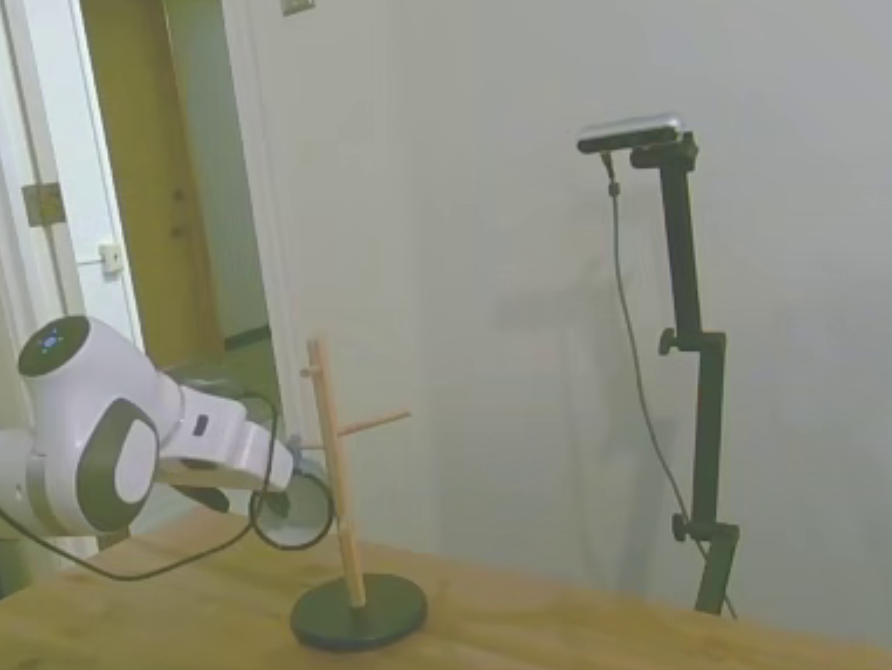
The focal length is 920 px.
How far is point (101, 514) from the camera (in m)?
0.725
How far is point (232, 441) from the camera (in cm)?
82.6
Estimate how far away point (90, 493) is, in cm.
71.5
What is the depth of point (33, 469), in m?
0.726
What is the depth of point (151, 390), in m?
0.791
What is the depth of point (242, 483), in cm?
89.6
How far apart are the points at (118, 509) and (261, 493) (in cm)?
22.1
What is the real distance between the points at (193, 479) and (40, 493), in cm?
21.6
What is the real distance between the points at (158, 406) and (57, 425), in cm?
10.4
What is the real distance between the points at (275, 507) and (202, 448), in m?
0.164
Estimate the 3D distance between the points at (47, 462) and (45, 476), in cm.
1.1
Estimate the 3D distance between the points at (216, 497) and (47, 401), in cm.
32.5
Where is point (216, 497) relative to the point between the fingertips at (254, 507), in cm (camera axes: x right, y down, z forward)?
-4.2, -1.0, 0.6
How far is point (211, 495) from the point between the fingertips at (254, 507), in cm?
4.8
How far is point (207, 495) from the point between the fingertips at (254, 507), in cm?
5.3
